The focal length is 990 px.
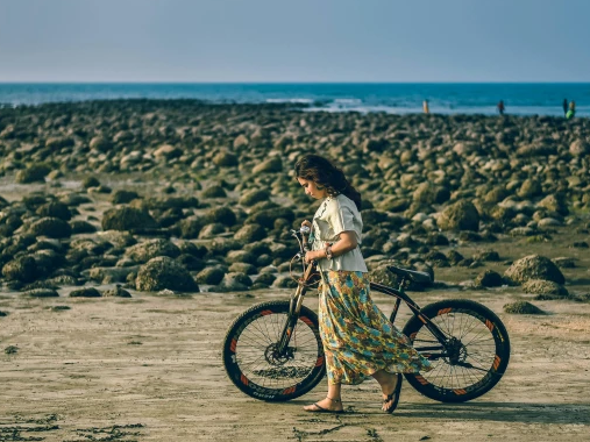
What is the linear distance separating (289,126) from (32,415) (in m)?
44.5

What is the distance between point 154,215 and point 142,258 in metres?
4.41

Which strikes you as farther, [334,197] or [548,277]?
[548,277]

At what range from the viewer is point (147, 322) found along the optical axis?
9.94 metres

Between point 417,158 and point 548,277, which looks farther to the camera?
point 417,158

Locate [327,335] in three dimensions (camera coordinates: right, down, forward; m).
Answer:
(0.21, 0.74, 6.40)

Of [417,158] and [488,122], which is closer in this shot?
[417,158]

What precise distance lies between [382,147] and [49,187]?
1494 cm

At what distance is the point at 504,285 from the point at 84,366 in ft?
18.8

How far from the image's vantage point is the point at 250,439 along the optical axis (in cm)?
606

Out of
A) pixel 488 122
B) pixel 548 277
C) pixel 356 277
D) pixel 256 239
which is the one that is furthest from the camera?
pixel 488 122

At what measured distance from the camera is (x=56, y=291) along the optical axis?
38.4ft

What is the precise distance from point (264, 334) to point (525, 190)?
14955mm

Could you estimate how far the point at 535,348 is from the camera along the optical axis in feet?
28.1

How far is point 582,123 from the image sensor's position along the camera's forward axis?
49.0 m

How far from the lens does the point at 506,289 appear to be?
11.7m

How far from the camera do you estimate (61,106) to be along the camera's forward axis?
77.3 meters

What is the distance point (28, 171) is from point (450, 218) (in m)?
13.5

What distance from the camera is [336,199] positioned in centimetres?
629

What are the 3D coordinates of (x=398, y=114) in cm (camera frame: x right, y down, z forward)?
(679, -698, 6489)

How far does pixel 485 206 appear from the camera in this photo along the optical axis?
18.6m

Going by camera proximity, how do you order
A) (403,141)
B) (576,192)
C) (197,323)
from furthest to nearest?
(403,141) > (576,192) > (197,323)

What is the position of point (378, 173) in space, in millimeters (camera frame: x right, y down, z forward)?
(2270, -1277, 26806)
